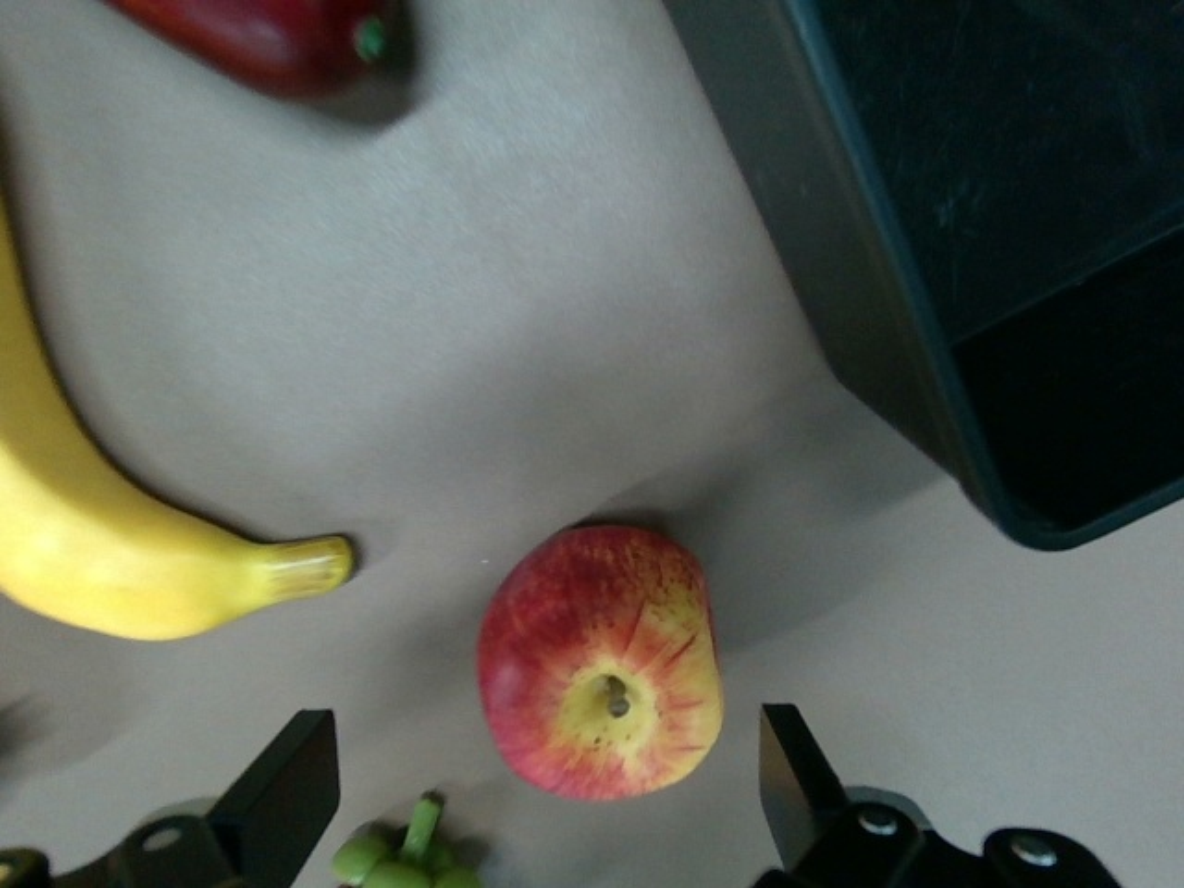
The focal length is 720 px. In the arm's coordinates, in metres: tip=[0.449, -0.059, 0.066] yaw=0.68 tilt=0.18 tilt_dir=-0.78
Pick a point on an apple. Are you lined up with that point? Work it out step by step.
Apple: pixel (598, 666)
Where the gripper would land: (555, 686)
Offset right in the image ≈ 0.010 m
Offset up in the image ≈ 0.003 m
Image right, in the arm's axes = (cos(yaw), sin(yaw)) = (cos(0.68), sin(0.68)) = (0.778, 0.629)
Image up, in the arm's axes = (-sin(yaw), cos(yaw)) = (-0.629, 0.778)
Move = offset right · image right + offset up · image up = 0.010 · (0.778, 0.629) + 0.003 · (-0.629, 0.778) = (0.006, 0.009) m
New position = tip + move = (0.449, -0.059) + (0.006, 0.009) = (0.455, -0.050) m
Length of the move = √(0.006² + 0.009²) = 0.011 m
Lined up (within 0.02 m)? 0.011 < 0.02, so yes
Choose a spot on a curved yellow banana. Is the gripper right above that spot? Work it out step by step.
Curved yellow banana: pixel (97, 555)
Where the gripper would land: (555, 686)
Offset right in the image ≈ -0.127 m
Offset up in the image ≈ 0.026 m
Image right, in the arm's axes = (cos(yaw), sin(yaw)) = (cos(0.68), sin(0.68)) = (0.778, 0.629)
Image up, in the arm's axes = (-sin(yaw), cos(yaw)) = (-0.629, 0.778)
Move = offset right · image right + offset up · image up = -0.127 · (0.778, 0.629) + 0.026 · (-0.629, 0.778) = (-0.115, -0.060) m
New position = tip + move = (0.449, -0.059) + (-0.115, -0.060) = (0.334, -0.119) m
Length of the move = √((-0.115)² + (-0.060)²) = 0.130 m
Lined up (within 0.02 m)? 0.130 ≥ 0.02, so no
